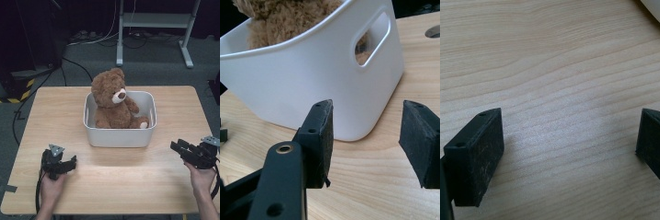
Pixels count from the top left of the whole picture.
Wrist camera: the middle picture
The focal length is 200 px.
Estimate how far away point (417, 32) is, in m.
0.395
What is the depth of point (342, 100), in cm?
19.8
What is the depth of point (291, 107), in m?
0.246
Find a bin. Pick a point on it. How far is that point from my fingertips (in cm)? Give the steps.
Where the fingertips would meet: pixel (367, 121), depth: about 11.2 cm
Bin: pixel (295, 86), depth: about 19.6 cm
Ahead = object depth - fingertip depth = 19.6 - 11.2 = 8.4 cm
Right of the fingertips: about -6.4 cm
Down from the fingertips: about -2.9 cm
Distance = sqrt(ahead^2 + right^2 + down^2) = sqrt(8.4^2 + (-6.4)^2 + (-2.9)^2) = 11.0 cm
